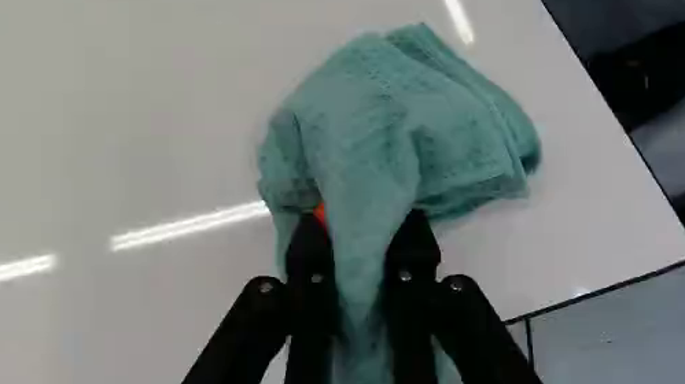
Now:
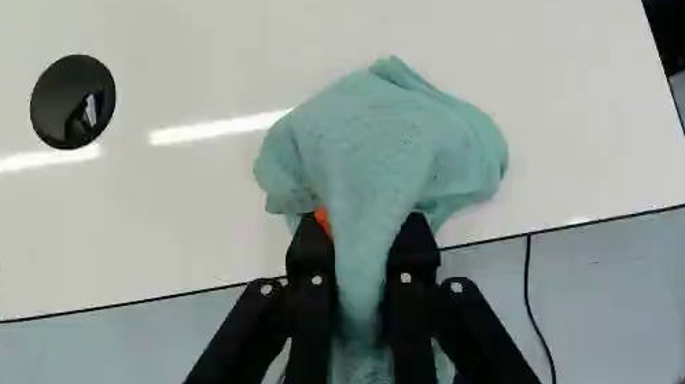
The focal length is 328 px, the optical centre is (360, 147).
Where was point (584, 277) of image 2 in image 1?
[598, 363]
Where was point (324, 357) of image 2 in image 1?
on the gripper
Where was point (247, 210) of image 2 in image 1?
[108, 332]
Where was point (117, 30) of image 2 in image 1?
out of view
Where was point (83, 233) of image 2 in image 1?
out of view
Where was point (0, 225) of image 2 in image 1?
out of view
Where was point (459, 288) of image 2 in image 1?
on the gripper
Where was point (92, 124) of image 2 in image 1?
out of view
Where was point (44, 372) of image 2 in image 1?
out of view
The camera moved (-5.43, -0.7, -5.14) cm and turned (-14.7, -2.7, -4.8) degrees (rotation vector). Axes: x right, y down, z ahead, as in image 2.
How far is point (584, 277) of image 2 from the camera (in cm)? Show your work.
In image 1: (598, 363)
Lens distortion: small
With the camera's turn undone = (598, 363) rotated by (14.7, 2.7, 4.8) degrees = (576, 279)
Shift in x = 576 - 584 = -8 px, too small to triangulate
Depth by eye ~ 95.8 cm
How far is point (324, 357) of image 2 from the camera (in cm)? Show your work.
In image 1: it moves with the camera, so can't triangulate
Depth by eye ~ 9.9 cm
